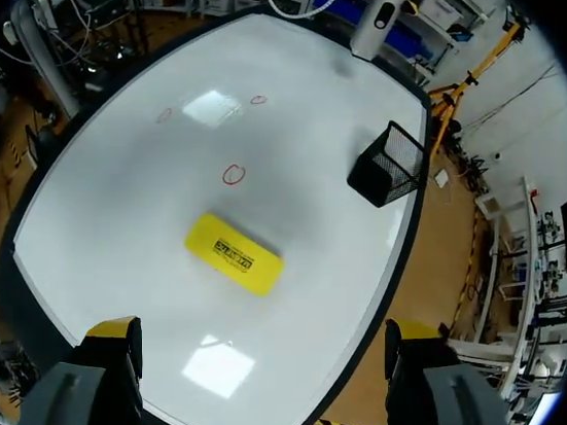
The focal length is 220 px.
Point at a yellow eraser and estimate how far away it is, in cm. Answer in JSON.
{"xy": [232, 253], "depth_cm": 23.4}
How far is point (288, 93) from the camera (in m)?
0.34
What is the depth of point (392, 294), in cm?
28.4
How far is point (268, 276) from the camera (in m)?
0.23
